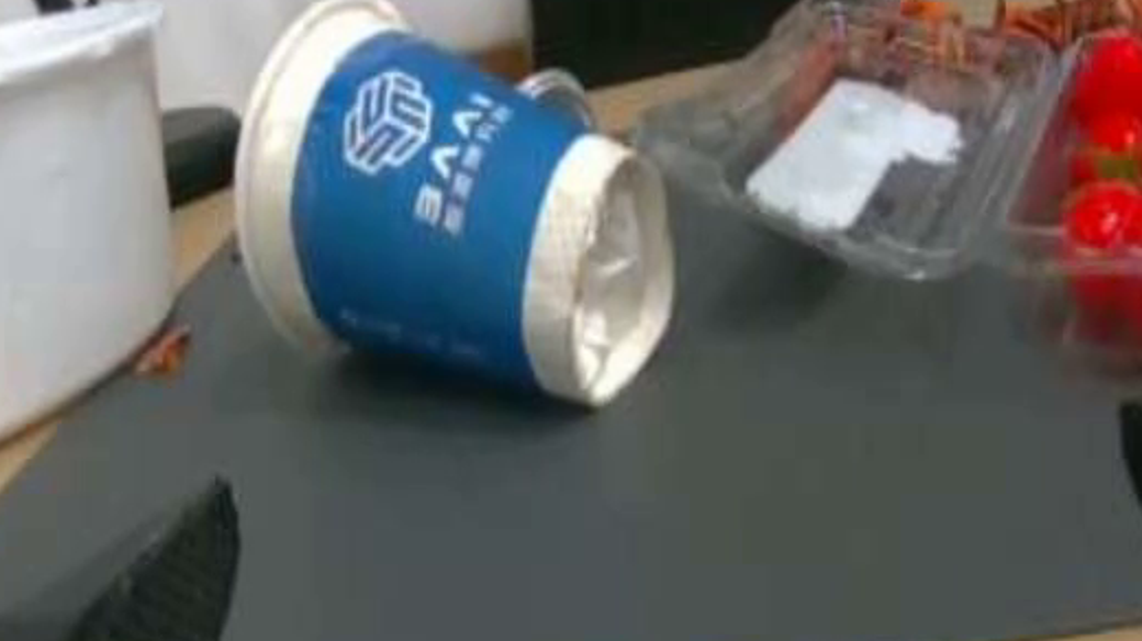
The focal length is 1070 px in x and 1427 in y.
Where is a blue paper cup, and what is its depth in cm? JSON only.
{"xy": [433, 214], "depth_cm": 29.7}
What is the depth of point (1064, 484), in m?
0.24
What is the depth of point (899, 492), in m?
0.25
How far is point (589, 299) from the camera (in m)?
0.31
